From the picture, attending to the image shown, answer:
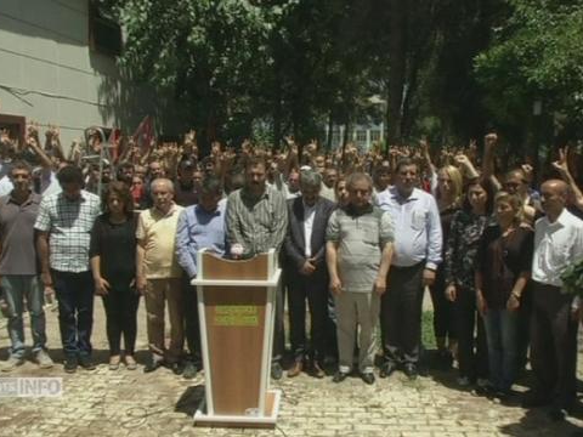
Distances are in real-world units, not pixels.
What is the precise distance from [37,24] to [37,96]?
4.23ft

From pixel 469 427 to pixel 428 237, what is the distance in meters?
1.84

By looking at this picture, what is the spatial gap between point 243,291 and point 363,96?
27.3m

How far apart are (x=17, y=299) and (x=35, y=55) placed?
7.45m

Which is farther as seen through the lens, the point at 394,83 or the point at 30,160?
the point at 394,83

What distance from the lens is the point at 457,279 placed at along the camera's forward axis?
6450mm

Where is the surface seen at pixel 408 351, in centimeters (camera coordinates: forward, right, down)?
(683, 111, 126)

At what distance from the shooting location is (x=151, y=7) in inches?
634

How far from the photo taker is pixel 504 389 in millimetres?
6155

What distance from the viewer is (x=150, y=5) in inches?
631

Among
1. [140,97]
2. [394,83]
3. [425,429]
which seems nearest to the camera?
[425,429]

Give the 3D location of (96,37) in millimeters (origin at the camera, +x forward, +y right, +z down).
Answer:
(15799, -4209, -3924)

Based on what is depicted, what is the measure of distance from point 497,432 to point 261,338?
194cm

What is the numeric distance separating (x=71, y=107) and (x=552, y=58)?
30.0 feet

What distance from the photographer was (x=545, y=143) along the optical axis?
58.8 ft

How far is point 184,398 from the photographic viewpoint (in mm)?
6269

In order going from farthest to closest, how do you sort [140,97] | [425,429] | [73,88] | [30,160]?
[140,97]
[73,88]
[30,160]
[425,429]

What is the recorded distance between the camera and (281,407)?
19.8 feet

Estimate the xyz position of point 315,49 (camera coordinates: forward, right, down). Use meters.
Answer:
(21.25, 0.70, -4.97)

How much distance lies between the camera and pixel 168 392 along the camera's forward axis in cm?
641

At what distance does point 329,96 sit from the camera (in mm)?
24784

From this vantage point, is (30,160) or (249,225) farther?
(30,160)
